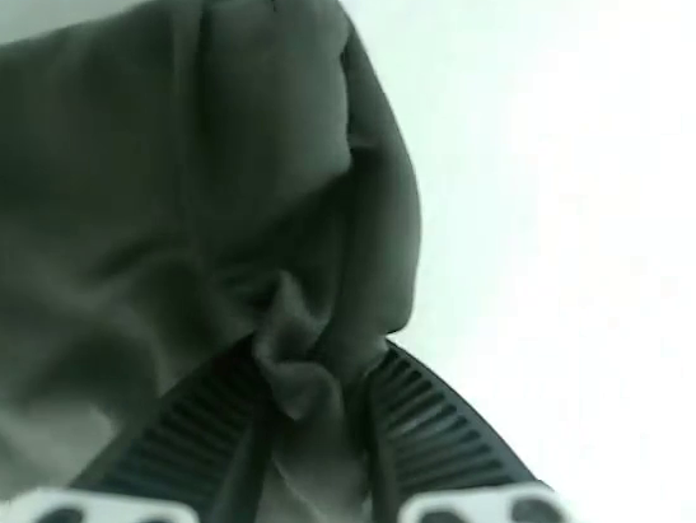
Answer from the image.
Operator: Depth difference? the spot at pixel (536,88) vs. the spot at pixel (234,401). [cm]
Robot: 4.4
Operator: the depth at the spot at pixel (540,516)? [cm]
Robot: 7.7
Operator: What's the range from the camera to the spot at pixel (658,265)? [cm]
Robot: 17.2
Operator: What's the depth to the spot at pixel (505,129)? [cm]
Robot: 15.3
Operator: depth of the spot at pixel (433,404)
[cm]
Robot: 10.3
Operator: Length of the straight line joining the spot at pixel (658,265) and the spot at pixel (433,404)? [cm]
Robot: 10.7
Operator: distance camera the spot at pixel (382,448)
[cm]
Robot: 9.4
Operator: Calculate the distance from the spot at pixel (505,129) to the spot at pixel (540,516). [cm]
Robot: 10.4
